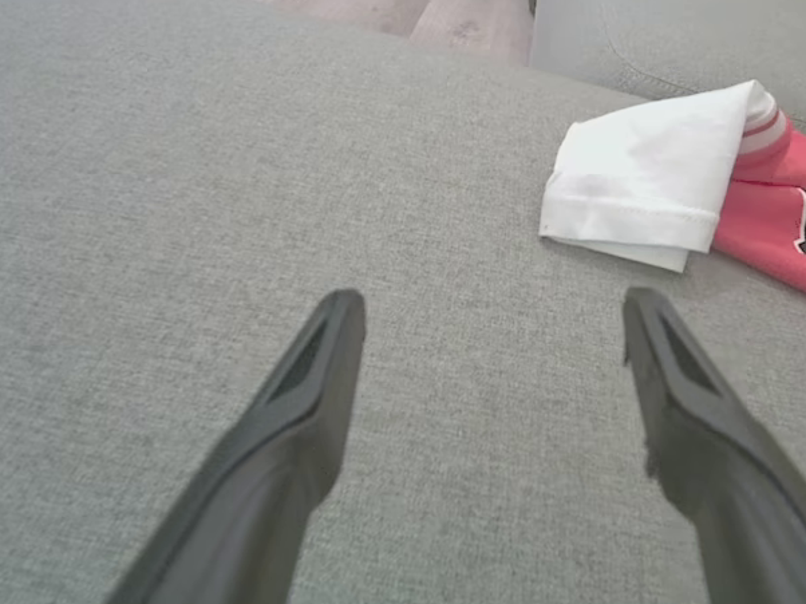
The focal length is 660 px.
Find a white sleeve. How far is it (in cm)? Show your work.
Pixel: (644, 173)
Edges: (570, 128), (726, 189)
Span in pixels = √((726 − 570)² + (189 − 128)²) = 168 px
Actual span ≈ 6.5 cm
Distance = focal length × actual span ÷ span in pixels = 660 × 6.5 ÷ 168 = 25.5 cm
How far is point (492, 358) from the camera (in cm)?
20.4
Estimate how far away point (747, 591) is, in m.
0.065
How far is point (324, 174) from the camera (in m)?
0.259
